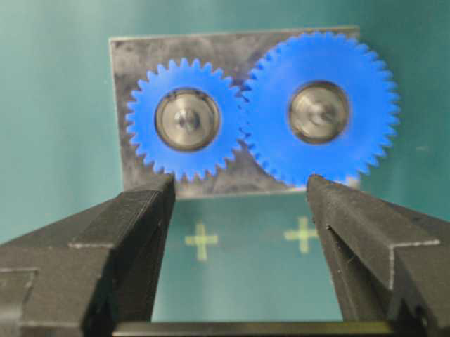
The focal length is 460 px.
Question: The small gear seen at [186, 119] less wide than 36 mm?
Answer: no

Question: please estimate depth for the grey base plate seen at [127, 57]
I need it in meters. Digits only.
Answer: 0.270

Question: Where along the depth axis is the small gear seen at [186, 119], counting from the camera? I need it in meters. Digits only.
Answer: 0.225

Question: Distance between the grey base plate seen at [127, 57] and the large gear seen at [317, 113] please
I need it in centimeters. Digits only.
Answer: 11.7

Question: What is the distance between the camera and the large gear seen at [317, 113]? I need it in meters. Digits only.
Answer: 0.233

